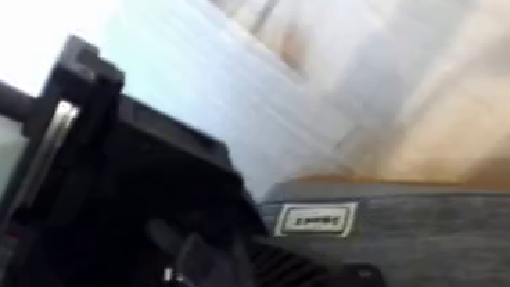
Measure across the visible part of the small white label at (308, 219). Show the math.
Real size ≈ 3.6 cm
Endpoints: (277, 219), (352, 219)
Size in pixels = 352 − 277 = 75 px
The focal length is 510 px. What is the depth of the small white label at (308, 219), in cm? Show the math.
Distance from the camera = focal length × real size / size in pixels = 510 × 3.6 / 75 = 24.5 cm
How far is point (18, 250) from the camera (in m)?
0.18
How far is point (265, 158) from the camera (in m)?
0.30
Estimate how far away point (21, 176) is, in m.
0.17
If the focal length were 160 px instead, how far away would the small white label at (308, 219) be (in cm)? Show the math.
Distance from the camera = focal length × real size / size in pixels = 160 × 3.6 / 75 = 7.7 cm
